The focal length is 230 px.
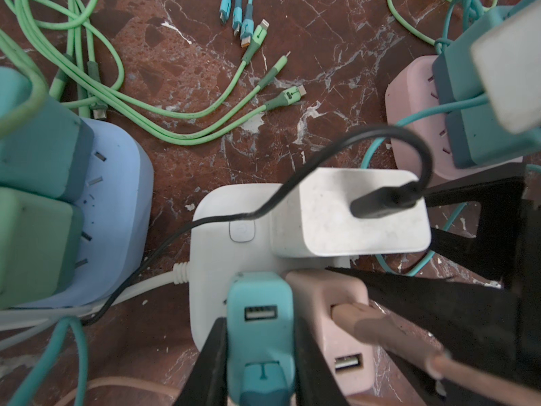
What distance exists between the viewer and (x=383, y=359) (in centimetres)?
17.2

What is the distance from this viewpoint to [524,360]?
6.3cm

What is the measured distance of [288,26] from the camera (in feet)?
0.658

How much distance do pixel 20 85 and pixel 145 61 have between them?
107mm

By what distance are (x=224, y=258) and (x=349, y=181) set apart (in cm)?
8.0

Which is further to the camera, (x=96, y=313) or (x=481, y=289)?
(x=96, y=313)

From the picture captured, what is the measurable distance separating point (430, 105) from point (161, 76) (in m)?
0.207

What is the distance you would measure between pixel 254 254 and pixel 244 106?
11.1cm

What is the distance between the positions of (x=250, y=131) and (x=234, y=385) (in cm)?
15.1

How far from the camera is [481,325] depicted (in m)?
0.071

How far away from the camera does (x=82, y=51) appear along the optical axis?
162 millimetres

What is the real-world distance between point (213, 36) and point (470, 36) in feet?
0.597

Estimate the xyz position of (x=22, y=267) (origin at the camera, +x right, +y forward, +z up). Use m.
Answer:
(-0.093, 0.083, -0.023)

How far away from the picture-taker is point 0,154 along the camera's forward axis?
0.078 metres

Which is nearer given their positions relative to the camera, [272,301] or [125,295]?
[272,301]

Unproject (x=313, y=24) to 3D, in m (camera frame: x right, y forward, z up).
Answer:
(0.038, 0.206, 0.150)

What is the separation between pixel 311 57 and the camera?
0.200 m

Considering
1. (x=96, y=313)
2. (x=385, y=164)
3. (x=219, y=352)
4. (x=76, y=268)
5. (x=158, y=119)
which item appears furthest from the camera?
(x=385, y=164)

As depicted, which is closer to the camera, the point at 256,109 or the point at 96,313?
the point at 96,313

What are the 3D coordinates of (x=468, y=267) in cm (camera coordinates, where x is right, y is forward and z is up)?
(12.6, 15.0, -3.8)

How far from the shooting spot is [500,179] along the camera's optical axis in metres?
0.121

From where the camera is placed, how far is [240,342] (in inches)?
3.11

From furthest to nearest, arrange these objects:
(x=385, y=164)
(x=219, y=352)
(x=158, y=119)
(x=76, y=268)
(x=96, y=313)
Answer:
(x=385, y=164) → (x=158, y=119) → (x=96, y=313) → (x=76, y=268) → (x=219, y=352)
